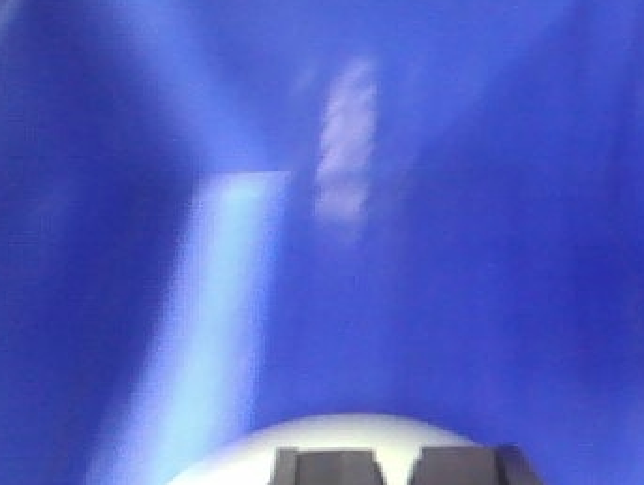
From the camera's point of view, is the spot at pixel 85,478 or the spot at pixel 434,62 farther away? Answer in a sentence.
Comparing the spot at pixel 85,478 and the spot at pixel 434,62, the more distant object is the spot at pixel 434,62.
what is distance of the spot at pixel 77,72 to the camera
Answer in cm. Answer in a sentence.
The camera sees the spot at pixel 77,72 at a depth of 54.8 cm.
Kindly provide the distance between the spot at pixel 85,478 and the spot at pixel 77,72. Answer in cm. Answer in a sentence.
The real-world distance between the spot at pixel 85,478 and the spot at pixel 77,72 is approximately 22.9 cm.
